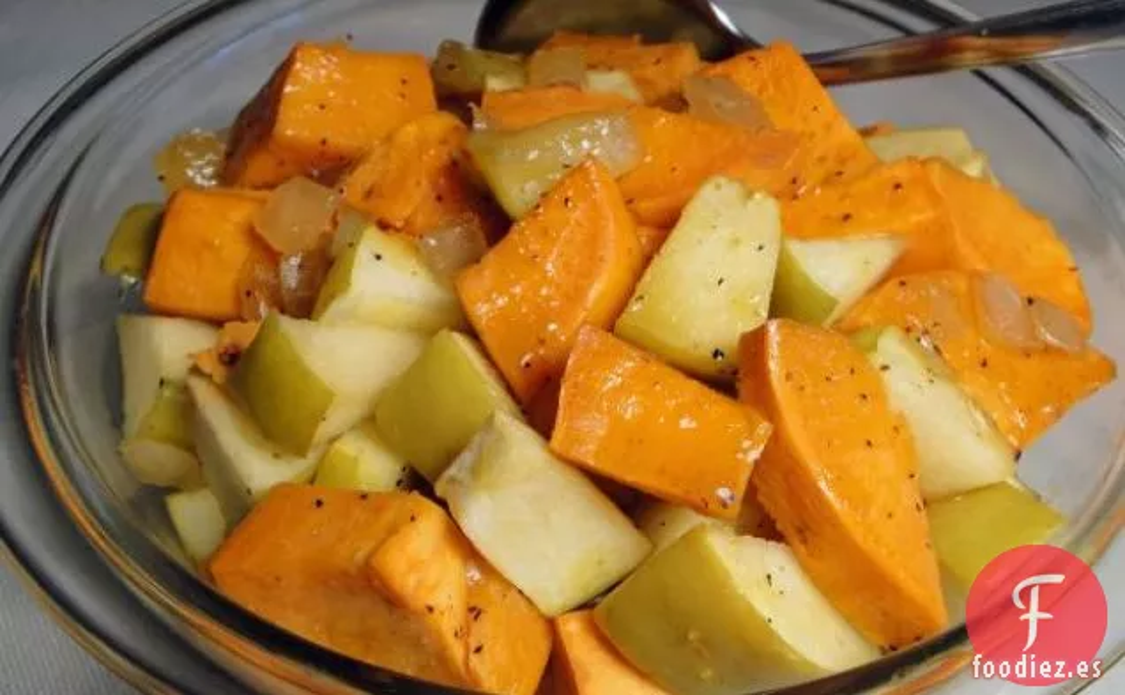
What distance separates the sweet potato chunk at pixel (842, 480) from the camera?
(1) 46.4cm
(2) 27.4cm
(2)
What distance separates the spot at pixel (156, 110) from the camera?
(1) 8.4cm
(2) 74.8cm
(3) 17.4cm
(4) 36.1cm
(4)
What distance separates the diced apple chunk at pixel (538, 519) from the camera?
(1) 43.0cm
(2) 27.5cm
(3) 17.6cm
(2)
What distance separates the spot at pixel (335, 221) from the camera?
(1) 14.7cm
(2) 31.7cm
(2)
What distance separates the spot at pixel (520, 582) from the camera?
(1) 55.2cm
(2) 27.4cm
(2)
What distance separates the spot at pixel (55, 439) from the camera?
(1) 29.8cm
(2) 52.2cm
(1)
